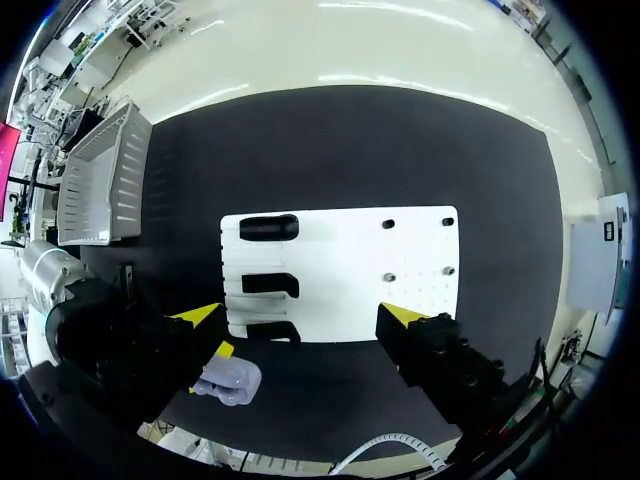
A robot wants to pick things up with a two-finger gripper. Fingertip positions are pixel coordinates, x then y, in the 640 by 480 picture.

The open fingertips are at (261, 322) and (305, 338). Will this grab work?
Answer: No

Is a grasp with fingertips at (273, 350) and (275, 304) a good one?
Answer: Yes

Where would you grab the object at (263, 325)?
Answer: [[275, 313], [277, 343]]

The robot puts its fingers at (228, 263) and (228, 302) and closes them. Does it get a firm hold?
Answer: No

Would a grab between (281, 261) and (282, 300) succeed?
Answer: Yes

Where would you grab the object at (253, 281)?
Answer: [[273, 262], [273, 299]]

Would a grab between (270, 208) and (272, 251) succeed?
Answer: Yes

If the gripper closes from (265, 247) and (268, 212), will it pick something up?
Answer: Yes

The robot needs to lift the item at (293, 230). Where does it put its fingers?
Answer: [[271, 208], [273, 251]]

